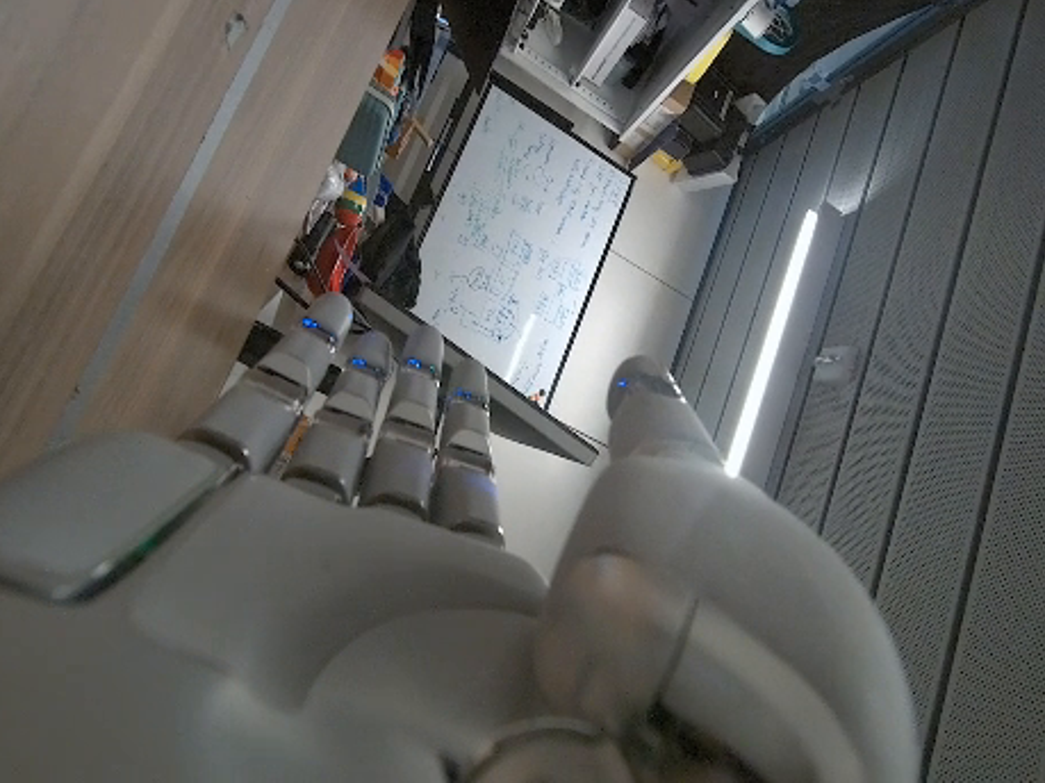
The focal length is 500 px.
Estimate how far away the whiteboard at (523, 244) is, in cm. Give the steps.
Actual span ≈ 67.3 cm
Endpoints: (437, 211), (596, 272)
Span in the image = √((596 - 437)² + (272 - 211)²) = 170 px
Depth = focal length × actual span / span in the image = 500 × 67.3 / 170 = 197.9 cm
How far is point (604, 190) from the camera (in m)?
2.010
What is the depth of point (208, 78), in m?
0.252
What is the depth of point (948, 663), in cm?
113.7
